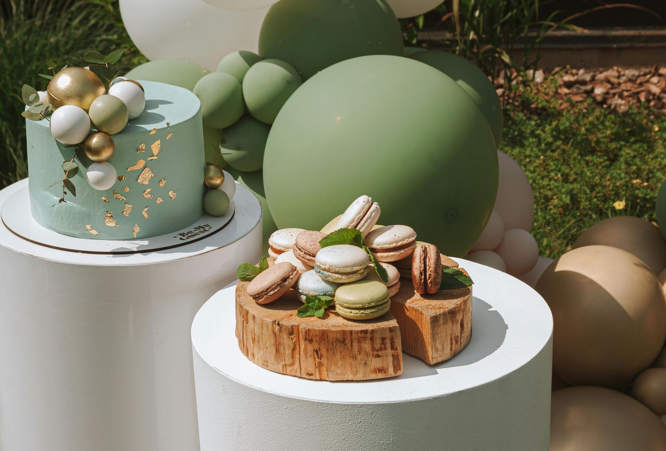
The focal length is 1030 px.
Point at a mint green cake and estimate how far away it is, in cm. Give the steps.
Pixel: (134, 183)
Opposite edges: (31, 211), (203, 143)
Size in pixels = sqrt((203 - 31)**2 + (211 - 143)**2) = 185 px
Real size ~ 17.7 cm
Distance = focal length * real size / size in pixels = 1030 * 17.7 / 185 = 98.5 cm
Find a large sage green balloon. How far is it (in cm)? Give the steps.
Pixel: (383, 151)
Opposite edges: (271, 133), (497, 169)
Size in pixels = sqrt((497 - 271)**2 + (169 - 133)**2) = 229 px
Real size ~ 23.5 cm
Distance = focal length * real size / size in pixels = 1030 * 23.5 / 229 = 105.7 cm
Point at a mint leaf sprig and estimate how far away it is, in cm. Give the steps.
Pixel: (353, 241)
Opposite edges: (331, 232), (387, 273)
Size in pixels = sqrt((387 - 331)**2 + (273 - 232)**2) = 69 px
Real size ~ 6.0 cm
Distance = focal length * real size / size in pixels = 1030 * 6.0 / 69 = 89.6 cm
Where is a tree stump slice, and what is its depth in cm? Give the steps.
Pixel: (316, 341)
Opposite edges: (236, 324), (401, 358)
Size in pixels = sqrt((401 - 236)**2 + (358 - 324)**2) = 168 px
Real size ~ 13.7 cm
Distance = focal length * real size / size in pixels = 1030 * 13.7 / 168 = 84.0 cm
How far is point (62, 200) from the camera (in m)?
0.979
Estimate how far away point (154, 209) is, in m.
0.995
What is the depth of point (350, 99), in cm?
106.0
